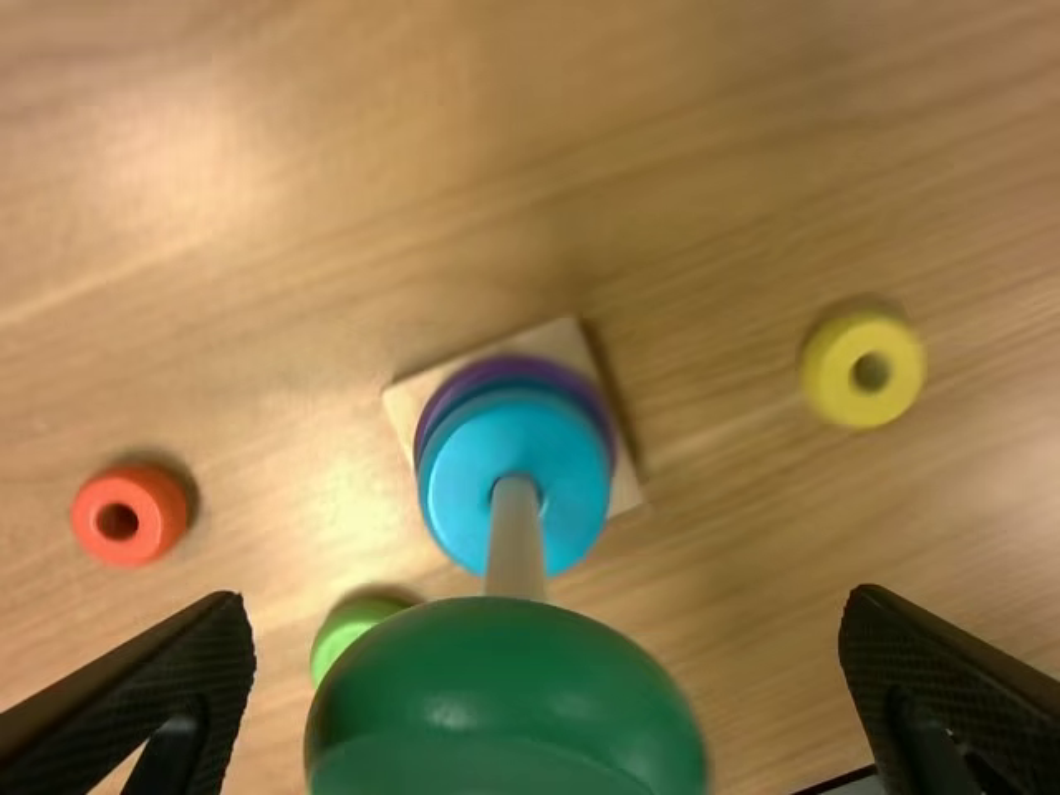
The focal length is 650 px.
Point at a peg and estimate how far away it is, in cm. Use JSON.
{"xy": [515, 544], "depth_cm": 15.6}
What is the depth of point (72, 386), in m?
0.273
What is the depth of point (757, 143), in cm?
26.7
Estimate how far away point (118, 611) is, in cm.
29.0
